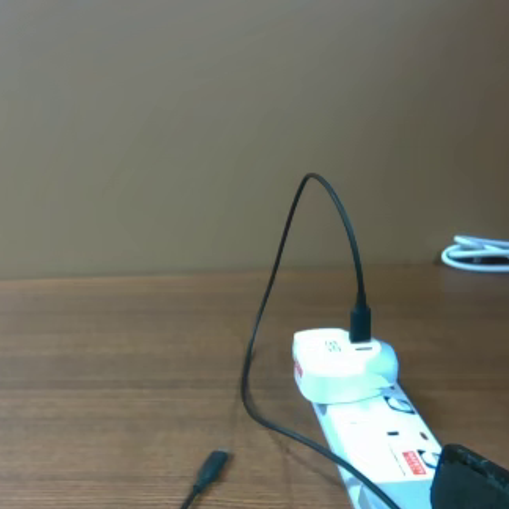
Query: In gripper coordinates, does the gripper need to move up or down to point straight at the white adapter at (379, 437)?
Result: down
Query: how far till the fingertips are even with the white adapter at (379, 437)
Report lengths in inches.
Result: 7.1 inches
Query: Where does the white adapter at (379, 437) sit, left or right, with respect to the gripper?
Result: right
